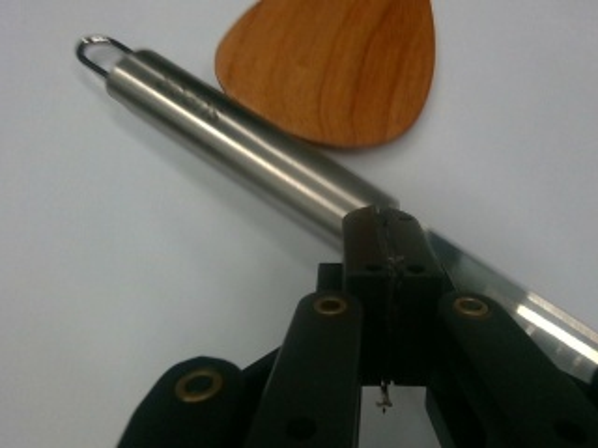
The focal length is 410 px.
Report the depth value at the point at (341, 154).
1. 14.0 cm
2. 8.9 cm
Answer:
1
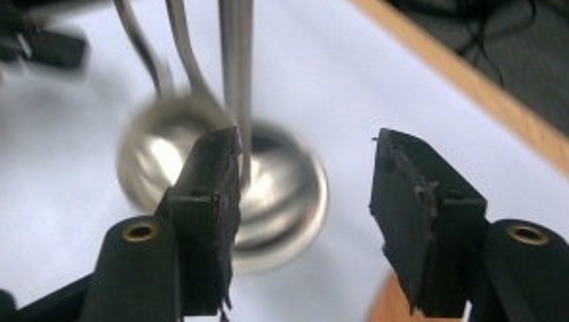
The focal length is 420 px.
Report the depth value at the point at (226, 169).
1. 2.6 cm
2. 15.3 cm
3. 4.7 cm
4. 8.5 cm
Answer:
4
